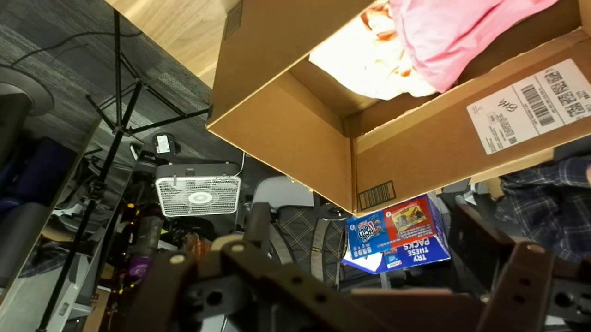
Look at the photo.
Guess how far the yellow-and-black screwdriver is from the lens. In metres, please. No yellow-and-black screwdriver visible.
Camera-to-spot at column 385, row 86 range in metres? 0.66 m.
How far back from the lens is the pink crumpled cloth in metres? 0.56 m.
